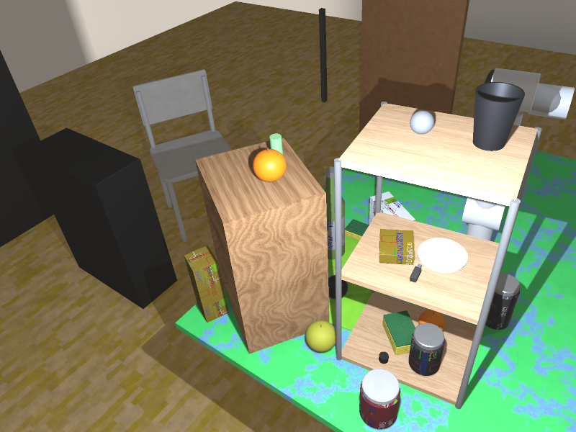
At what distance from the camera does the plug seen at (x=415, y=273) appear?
39.5 inches.
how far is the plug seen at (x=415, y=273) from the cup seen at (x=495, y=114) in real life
14.1 inches.
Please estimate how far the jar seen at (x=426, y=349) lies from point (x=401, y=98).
70.8 inches.
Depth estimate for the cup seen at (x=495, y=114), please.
31.2 inches.
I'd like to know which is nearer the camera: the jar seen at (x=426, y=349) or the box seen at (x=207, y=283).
The jar.
